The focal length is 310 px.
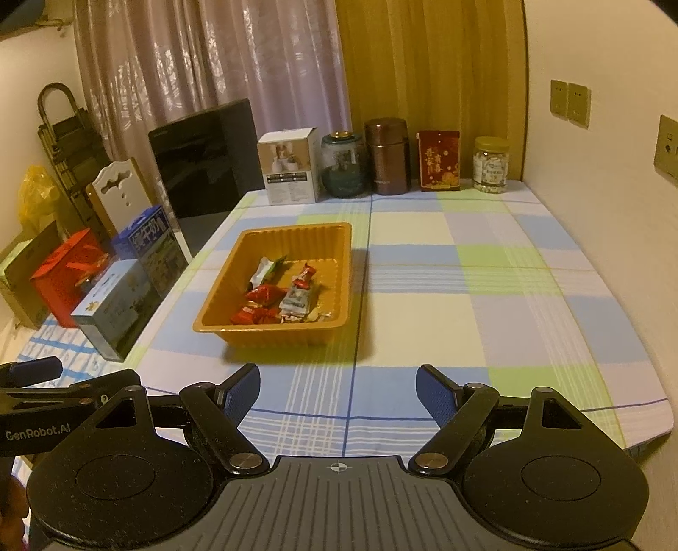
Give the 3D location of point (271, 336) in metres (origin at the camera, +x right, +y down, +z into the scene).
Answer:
(-0.085, 0.055, 0.411)

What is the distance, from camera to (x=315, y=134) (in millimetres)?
738

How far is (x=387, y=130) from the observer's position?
69.3cm

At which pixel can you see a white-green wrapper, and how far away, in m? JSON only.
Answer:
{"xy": [264, 269], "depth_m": 0.561}

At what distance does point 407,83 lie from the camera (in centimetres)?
67.7

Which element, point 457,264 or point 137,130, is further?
point 137,130

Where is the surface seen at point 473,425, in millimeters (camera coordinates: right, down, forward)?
(34, 33, 69)

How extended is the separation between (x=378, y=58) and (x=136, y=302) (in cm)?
99.9

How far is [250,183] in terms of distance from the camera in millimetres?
1100

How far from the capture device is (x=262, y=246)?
1.960 feet

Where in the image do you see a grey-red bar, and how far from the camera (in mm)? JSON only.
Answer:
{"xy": [299, 293], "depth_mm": 494}

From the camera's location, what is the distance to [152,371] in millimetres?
427

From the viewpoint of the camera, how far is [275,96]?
1.440m

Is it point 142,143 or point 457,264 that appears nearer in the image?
point 457,264

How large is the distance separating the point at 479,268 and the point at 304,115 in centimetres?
141.4

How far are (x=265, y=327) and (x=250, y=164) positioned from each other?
3.018ft

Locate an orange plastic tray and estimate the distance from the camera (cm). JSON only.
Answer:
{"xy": [344, 274], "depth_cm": 45.5}

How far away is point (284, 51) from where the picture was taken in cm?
128.0

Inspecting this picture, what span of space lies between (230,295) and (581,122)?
75.7 cm

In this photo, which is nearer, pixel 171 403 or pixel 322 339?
pixel 171 403
